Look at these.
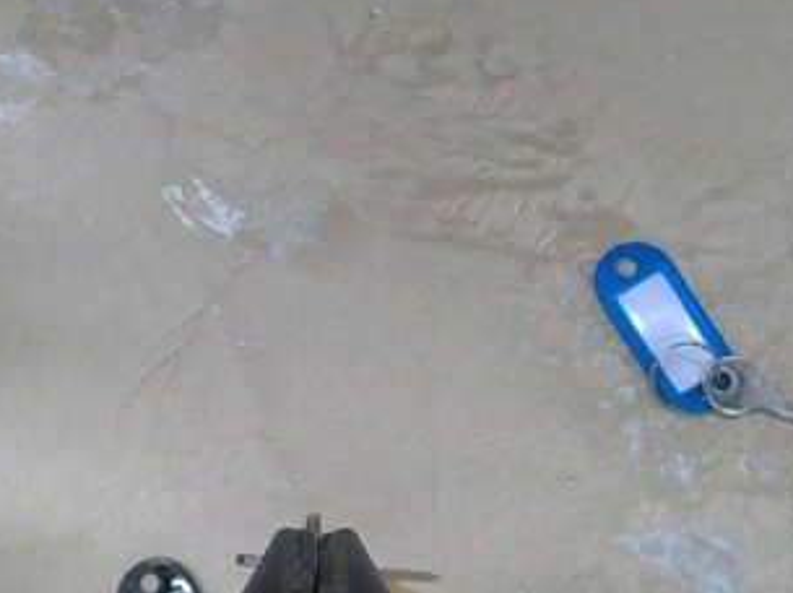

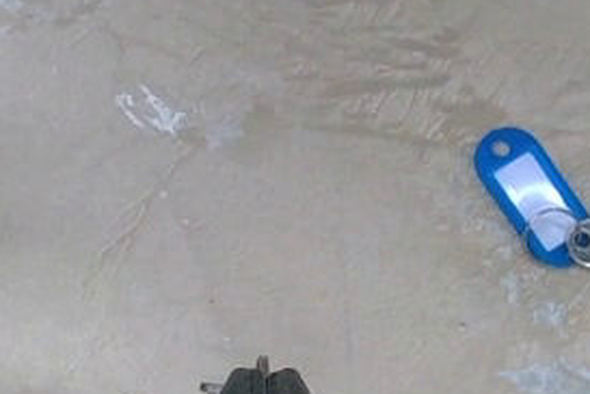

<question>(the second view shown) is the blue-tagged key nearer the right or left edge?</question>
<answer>right</answer>
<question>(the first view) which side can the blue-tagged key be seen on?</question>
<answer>right</answer>
